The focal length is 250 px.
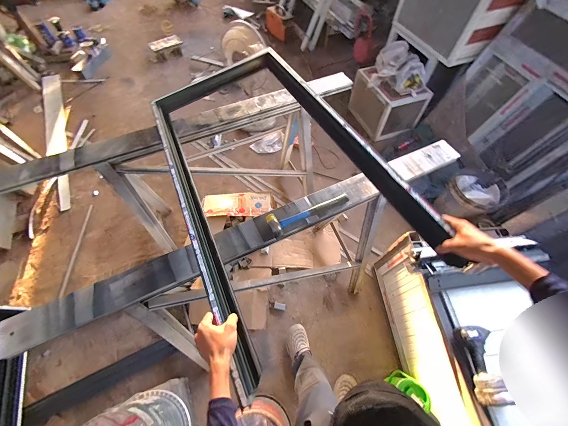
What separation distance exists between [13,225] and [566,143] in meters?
3.470

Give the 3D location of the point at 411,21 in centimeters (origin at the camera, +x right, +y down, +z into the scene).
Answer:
(83.6, -126.2, 164.8)

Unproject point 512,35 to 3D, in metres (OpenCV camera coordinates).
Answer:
(1.229, -0.953, 1.346)

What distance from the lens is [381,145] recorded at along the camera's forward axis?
2083 mm

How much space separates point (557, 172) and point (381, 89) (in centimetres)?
114.2

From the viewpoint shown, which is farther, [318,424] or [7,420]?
[7,420]

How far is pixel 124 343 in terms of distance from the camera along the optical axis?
140.2 centimetres

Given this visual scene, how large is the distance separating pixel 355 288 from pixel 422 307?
431mm

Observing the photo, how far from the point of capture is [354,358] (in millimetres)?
1333

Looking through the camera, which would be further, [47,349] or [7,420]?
[47,349]

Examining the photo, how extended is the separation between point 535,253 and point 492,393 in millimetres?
640

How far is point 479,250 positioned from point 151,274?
82.9 cm

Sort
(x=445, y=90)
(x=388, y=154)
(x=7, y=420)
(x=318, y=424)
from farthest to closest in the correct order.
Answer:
(x=388, y=154) > (x=445, y=90) > (x=7, y=420) > (x=318, y=424)

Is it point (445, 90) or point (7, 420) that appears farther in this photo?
point (445, 90)

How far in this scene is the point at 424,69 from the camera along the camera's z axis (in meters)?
1.710

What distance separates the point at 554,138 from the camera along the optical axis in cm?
141.5

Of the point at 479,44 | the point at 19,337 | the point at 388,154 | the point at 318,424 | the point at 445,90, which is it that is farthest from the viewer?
the point at 388,154

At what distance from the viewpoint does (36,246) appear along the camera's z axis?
64.34 inches

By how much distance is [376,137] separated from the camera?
207.0 cm

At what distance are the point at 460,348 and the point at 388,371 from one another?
489 mm

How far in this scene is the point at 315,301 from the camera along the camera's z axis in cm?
148.2

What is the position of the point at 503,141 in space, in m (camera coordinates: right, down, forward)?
(1.397, -0.453, 1.590)

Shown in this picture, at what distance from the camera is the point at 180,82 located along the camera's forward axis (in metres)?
2.403
